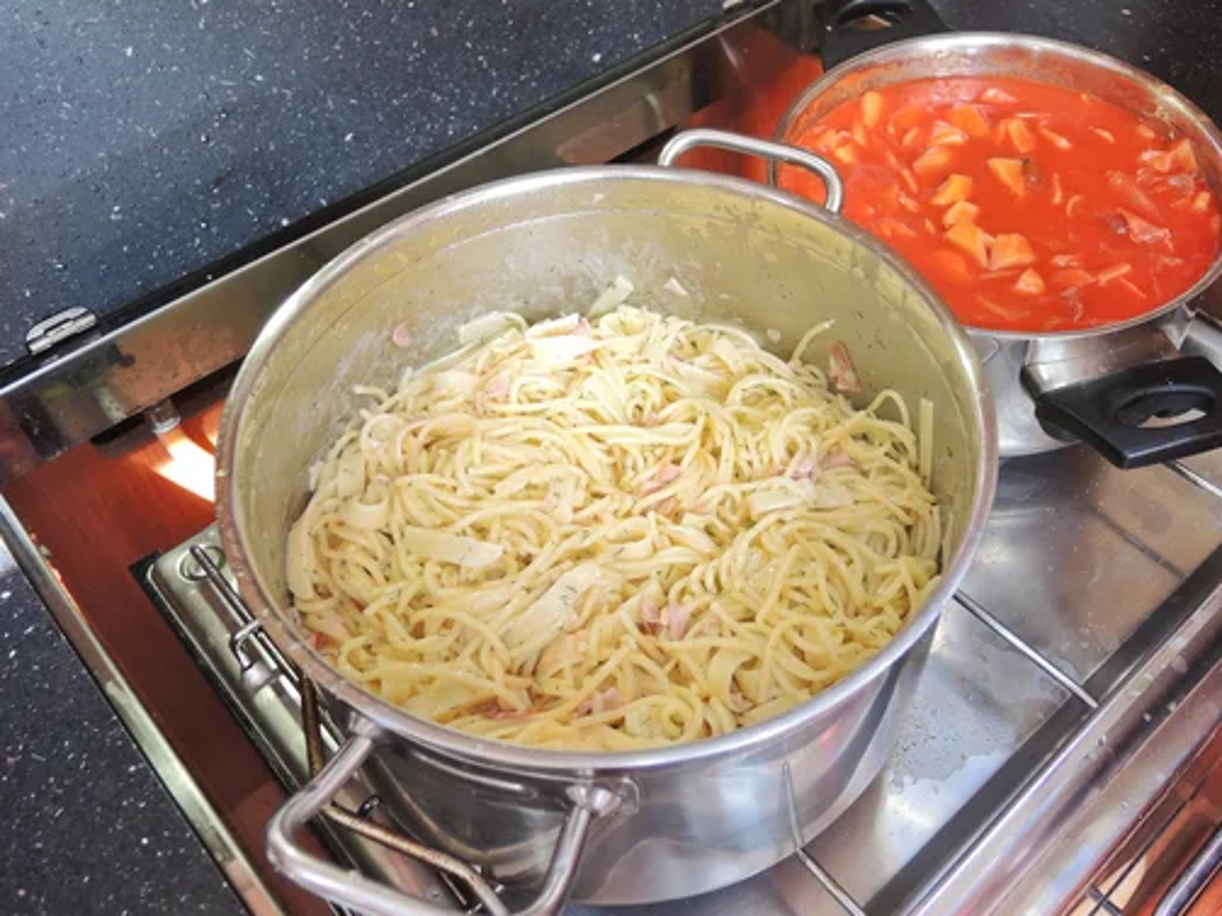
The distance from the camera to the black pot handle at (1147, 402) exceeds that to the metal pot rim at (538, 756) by 16.6 cm.
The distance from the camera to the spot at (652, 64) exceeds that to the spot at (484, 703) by 22.6 cm.
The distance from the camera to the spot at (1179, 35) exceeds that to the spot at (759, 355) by 17.4 cm.
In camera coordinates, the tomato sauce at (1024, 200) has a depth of 76.3 cm.
